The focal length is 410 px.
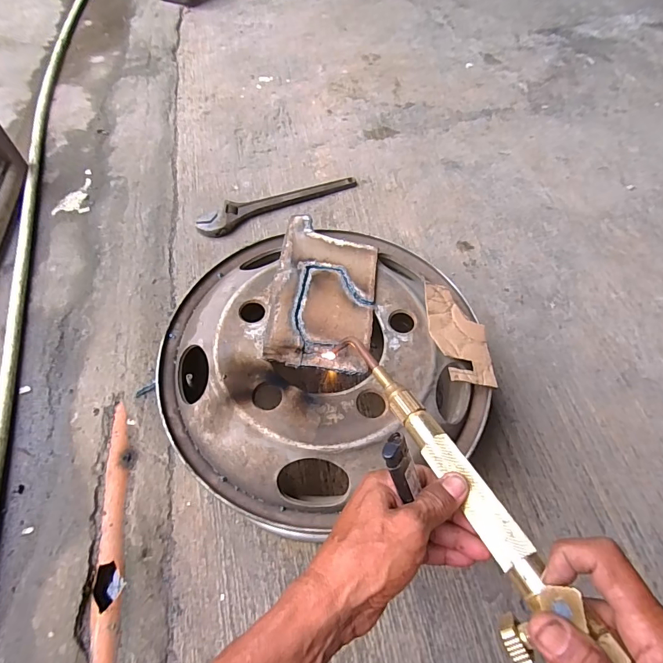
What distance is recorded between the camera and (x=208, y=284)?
0.606 metres

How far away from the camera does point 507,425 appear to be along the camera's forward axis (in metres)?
0.680

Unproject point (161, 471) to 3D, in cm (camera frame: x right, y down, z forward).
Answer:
(-26.2, 21.5, 62.4)

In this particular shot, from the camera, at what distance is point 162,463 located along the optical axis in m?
0.630

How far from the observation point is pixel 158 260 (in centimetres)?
84.0

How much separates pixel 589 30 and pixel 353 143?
45.39 inches

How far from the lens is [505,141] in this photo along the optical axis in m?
1.106

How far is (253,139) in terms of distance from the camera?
3.548 ft

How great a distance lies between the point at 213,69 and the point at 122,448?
1.196 m

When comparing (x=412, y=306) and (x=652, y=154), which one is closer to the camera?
(x=412, y=306)

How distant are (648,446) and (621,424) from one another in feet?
0.161

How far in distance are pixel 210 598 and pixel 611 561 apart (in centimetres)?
50.5

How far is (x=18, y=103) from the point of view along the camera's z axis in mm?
1157

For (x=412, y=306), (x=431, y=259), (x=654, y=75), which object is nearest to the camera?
(x=412, y=306)

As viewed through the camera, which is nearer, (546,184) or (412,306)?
(412,306)

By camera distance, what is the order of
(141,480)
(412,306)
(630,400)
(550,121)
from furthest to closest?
(550,121) > (630,400) > (141,480) > (412,306)

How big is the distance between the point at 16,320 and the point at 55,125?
2.155 ft

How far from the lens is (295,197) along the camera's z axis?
955 millimetres

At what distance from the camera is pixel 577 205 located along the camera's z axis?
981 mm

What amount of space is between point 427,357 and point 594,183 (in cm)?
85.5

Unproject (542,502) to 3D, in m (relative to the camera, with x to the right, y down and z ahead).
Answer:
(0.323, 0.262, 0.621)

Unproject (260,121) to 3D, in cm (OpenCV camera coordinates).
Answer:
(-19.7, -58.0, 112.1)

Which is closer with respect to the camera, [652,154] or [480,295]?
[480,295]
